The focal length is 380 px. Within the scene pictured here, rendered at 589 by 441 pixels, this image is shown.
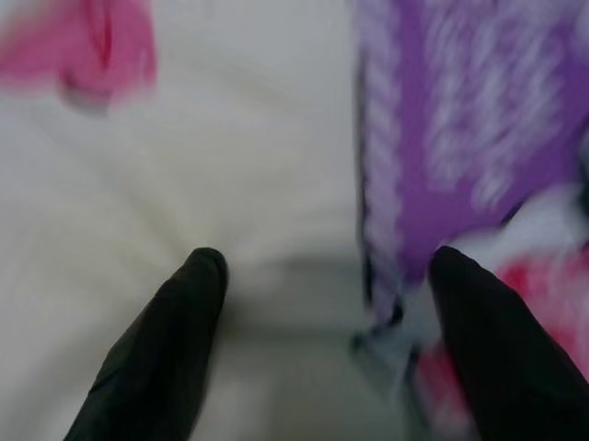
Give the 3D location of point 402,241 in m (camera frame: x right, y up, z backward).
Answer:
(0.031, -0.006, -0.112)

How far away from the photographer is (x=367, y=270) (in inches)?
4.36

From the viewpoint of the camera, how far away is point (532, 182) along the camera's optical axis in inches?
4.43

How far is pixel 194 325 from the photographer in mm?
77

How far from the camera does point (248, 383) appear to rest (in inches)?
3.83

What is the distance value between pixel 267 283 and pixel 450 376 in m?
0.055

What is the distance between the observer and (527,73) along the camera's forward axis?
0.369ft

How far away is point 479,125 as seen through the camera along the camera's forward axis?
0.372 ft

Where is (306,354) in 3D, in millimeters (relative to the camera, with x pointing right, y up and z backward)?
(2, -37, -103)

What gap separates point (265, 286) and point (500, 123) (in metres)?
0.086

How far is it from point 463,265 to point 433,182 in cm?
3.2

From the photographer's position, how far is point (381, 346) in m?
0.105

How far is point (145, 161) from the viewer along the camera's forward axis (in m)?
0.108

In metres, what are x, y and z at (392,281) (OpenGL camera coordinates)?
(0.028, -0.018, -0.110)

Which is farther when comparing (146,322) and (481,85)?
(481,85)

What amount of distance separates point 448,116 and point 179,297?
0.302 ft

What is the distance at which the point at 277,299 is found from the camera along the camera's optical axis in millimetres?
107

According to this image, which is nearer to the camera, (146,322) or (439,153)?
(146,322)

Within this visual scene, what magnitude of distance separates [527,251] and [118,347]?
11.0cm

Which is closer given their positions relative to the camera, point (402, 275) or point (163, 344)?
point (163, 344)

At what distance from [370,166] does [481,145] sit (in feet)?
0.112
